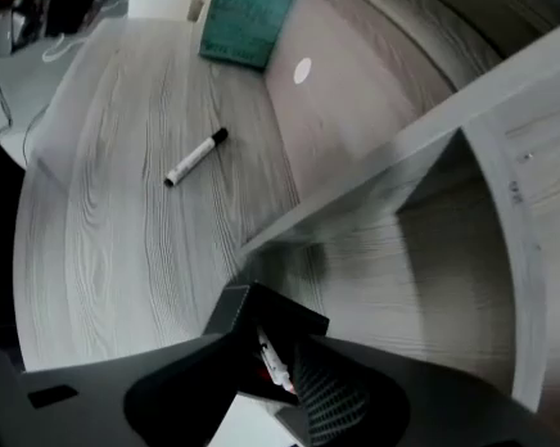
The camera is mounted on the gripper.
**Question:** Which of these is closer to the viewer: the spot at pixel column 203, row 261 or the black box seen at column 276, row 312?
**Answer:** the black box seen at column 276, row 312

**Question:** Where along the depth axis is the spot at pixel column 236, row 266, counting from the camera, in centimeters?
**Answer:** 26.6 cm

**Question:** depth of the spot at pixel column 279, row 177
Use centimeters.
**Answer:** 35.4 cm

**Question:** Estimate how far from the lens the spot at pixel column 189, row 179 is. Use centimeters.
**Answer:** 27.4 cm

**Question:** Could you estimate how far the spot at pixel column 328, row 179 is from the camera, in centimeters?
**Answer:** 29.2 cm

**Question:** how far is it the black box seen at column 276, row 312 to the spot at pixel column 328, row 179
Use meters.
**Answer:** 0.214 m

